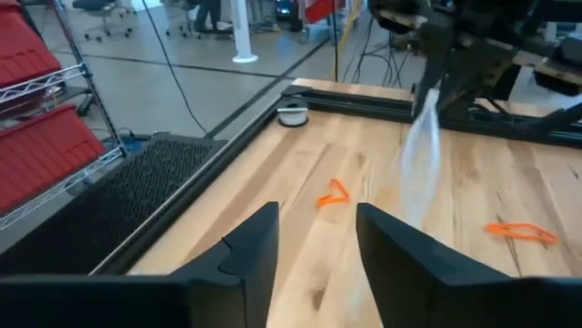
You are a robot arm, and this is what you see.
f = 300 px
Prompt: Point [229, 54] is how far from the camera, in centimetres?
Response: Point [229, 54] sits about 377.3 cm away.

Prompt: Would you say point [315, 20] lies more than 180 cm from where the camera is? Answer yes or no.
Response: yes

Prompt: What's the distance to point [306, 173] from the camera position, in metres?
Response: Close to 0.497 m.

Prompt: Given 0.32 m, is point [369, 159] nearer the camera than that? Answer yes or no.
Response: no

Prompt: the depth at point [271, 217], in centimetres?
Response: About 9.0 cm from the camera.

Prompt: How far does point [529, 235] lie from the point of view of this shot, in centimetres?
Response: It's about 37.1 cm away.

